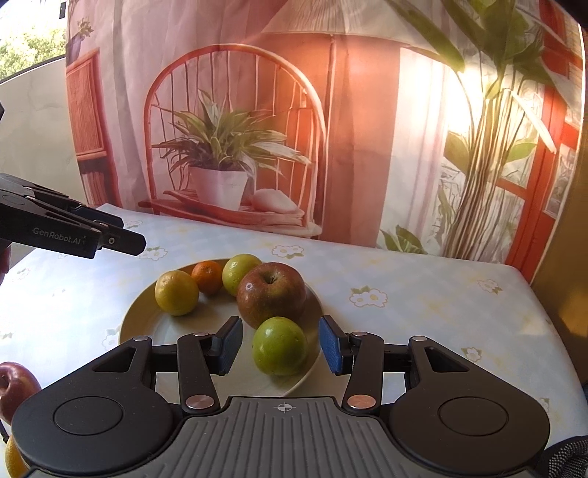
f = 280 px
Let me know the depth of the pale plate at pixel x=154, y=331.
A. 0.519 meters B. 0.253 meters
B
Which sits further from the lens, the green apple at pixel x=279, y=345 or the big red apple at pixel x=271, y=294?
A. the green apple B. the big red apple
B
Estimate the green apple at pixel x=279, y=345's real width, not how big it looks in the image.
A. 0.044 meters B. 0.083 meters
A
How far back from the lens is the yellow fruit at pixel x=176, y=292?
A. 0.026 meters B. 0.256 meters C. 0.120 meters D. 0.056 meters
B
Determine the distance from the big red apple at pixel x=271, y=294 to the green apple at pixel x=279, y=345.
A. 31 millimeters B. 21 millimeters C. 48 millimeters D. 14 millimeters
C
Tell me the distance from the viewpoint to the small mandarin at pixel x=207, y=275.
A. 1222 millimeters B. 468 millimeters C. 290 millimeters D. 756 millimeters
C
